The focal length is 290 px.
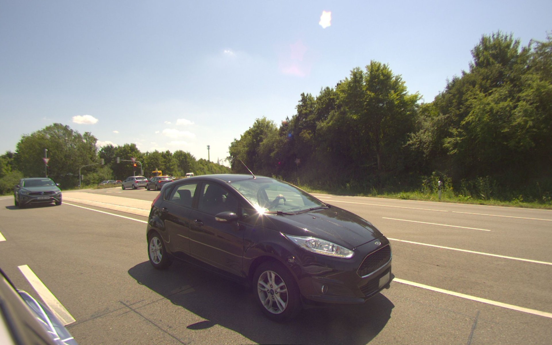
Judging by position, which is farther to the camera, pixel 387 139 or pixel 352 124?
pixel 387 139

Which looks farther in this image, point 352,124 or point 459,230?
point 352,124

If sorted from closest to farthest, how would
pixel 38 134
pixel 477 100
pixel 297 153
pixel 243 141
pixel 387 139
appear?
pixel 477 100
pixel 387 139
pixel 297 153
pixel 243 141
pixel 38 134

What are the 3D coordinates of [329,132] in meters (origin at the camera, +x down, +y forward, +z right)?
(-3.68, 27.62, 5.61)

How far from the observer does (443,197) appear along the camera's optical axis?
52.2ft

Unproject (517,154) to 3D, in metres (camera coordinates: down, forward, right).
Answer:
(-1.03, 18.07, 15.48)

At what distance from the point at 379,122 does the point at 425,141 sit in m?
4.31

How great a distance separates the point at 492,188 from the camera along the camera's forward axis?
55.5 feet

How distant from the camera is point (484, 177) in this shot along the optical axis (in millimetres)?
18969

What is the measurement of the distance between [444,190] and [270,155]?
25.3 m

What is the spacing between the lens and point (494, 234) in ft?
23.2

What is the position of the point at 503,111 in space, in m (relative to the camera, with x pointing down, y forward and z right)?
(-3.36, 16.50, 13.34)

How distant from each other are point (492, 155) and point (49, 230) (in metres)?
22.7

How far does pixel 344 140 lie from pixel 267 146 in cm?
1455

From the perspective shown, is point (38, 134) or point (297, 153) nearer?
point (297, 153)

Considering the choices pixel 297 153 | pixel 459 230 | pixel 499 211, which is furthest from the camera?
pixel 297 153

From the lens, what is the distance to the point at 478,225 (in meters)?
8.35

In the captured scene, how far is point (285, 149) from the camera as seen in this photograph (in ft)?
122

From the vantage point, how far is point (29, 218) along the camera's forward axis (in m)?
11.1

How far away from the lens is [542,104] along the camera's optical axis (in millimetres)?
15832

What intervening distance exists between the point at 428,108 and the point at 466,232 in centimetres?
2055

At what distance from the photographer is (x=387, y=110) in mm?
26797

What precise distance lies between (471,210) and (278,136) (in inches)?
1342
